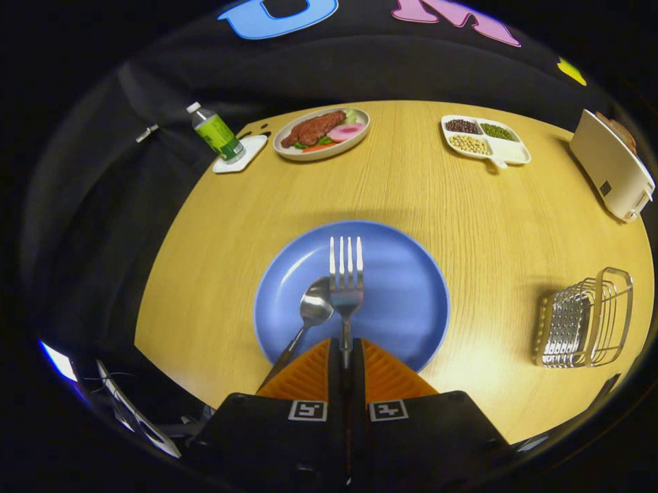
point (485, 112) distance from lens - 342 mm
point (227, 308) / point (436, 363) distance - 280 mm
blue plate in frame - yes
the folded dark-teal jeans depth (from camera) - not in frame
